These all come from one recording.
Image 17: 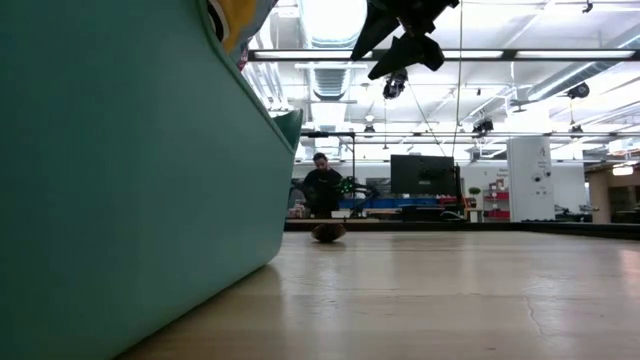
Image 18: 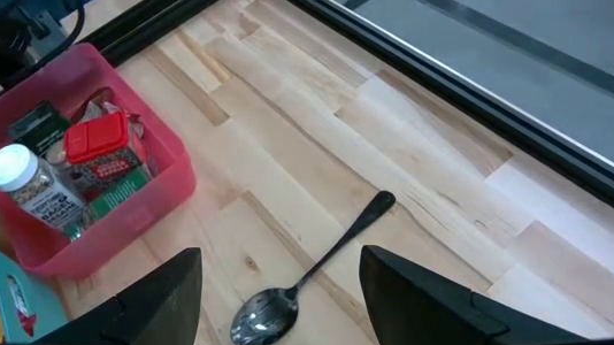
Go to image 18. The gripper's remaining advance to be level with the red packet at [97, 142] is 27 cm.
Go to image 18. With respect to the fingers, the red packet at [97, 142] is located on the left.
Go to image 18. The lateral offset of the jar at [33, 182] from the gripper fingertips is 22 cm left.
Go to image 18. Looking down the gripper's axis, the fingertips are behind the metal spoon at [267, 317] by 18 cm.
